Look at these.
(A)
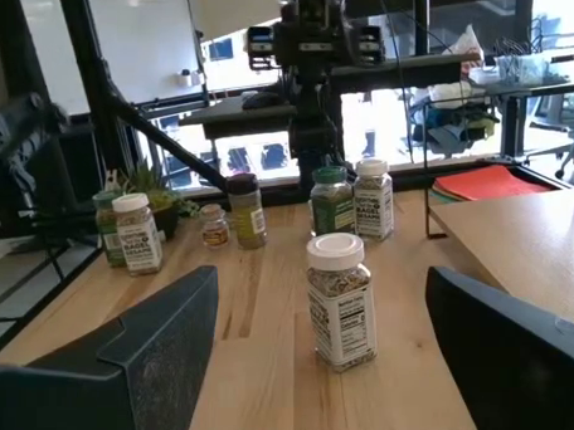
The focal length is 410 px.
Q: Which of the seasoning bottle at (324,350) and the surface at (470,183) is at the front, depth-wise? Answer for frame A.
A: the seasoning bottle at (324,350)
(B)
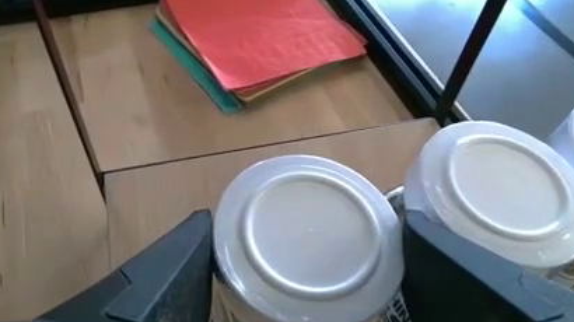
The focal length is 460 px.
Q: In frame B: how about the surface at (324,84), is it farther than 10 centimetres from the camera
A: yes
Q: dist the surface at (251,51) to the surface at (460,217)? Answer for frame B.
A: about 26.4 centimetres
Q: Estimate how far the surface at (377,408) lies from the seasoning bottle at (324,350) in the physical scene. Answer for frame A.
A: about 6.5 centimetres
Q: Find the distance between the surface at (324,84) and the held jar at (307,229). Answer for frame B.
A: about 26.4 centimetres
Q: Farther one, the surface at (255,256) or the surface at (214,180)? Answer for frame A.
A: the surface at (214,180)
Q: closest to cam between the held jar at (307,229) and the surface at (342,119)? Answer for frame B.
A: the held jar at (307,229)
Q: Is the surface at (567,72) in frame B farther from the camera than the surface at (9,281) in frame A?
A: no
